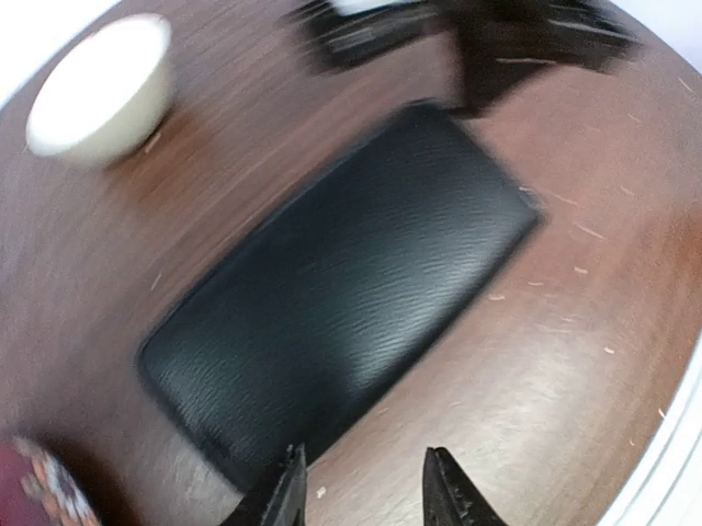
With 10 cm more along my pointing direction, would I still be short of the white bowl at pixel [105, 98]?
yes
Please state the horizontal and vertical adjustment that aligns the gripper's axis with the white bowl. In cm, please. Just the number. Use signs: + is right and up.
-21.6, 12.5
Distance, please: fingertips to the black case at pixel [315, 315]. In cm, please. Just the number.
8.8
